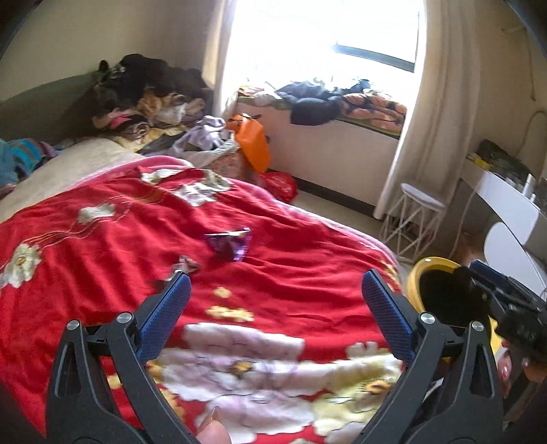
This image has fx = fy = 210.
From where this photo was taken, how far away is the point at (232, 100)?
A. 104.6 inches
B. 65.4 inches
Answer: B
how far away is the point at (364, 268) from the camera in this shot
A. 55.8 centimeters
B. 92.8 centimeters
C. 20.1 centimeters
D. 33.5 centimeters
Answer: D
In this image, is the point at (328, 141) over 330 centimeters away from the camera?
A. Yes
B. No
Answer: B
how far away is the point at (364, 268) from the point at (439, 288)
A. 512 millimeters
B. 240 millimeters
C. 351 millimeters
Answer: B
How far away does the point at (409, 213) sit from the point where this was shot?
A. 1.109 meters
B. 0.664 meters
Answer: A
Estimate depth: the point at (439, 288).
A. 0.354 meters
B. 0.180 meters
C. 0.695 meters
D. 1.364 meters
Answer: A
